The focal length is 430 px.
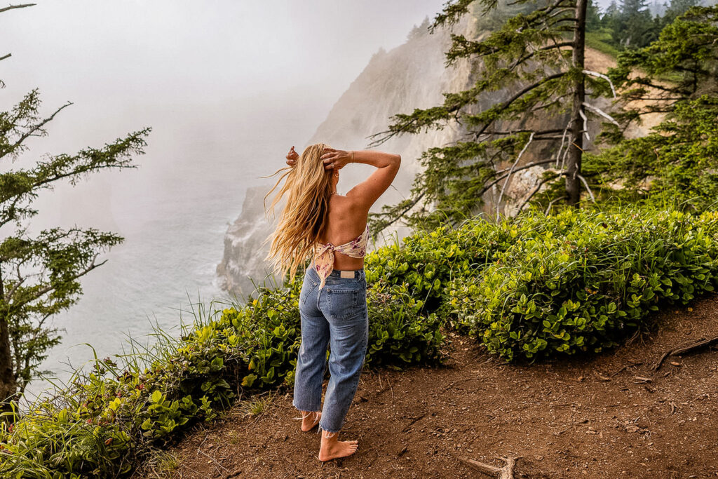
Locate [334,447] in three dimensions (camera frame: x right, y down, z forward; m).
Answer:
(-0.13, 1.07, 2.23)

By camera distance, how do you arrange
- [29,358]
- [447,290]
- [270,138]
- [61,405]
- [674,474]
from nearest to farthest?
[674,474]
[61,405]
[447,290]
[29,358]
[270,138]

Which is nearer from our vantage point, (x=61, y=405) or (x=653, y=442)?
(x=653, y=442)

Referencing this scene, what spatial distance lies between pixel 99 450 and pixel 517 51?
629cm

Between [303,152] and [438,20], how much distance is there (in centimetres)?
504

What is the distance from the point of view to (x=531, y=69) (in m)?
21.6

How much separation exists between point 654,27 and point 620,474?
812 inches

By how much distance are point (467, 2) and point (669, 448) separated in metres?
5.80

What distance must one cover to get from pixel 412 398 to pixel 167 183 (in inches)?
2035

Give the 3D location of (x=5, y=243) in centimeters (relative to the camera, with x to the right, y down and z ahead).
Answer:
(-667, 7, 820)

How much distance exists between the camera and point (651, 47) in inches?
284

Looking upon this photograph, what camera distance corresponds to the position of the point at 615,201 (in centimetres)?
596

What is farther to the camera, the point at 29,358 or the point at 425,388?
the point at 29,358

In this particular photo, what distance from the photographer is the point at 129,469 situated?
90.0 inches

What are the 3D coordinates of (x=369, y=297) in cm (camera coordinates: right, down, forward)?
(7, 42, 320)

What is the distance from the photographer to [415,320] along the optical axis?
10.1 feet

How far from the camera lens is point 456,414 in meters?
2.56

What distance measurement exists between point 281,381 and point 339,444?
0.79m

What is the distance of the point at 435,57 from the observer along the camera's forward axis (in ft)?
106

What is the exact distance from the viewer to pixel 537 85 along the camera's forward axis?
6.53m

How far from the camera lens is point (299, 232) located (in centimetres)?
208

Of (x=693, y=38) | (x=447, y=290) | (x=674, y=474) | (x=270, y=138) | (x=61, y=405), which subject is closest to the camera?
(x=674, y=474)

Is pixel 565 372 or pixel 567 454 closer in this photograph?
pixel 567 454
